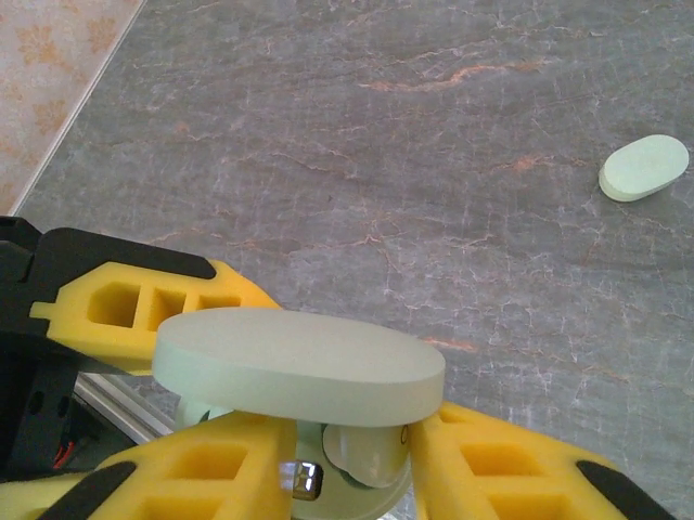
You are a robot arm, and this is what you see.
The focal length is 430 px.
Quick sanity check: the surface at (482, 311) more than 6 in out from the camera? Reply YES or NO.
YES

the surface at (510, 304) further from lens than the surface at (216, 332)
Reply YES or NO.
YES

How far from the surface at (510, 304) is the surface at (482, 311)?
approx. 0.9 in

am i right that the surface at (102, 165) is further from camera than the surface at (652, 142)
Reply YES or NO.
YES

Estimate the camera's range to the surface at (256, 351).
approx. 3.1 in

What depth does the camera see the surface at (290, 52) at?
approx. 18.9 in

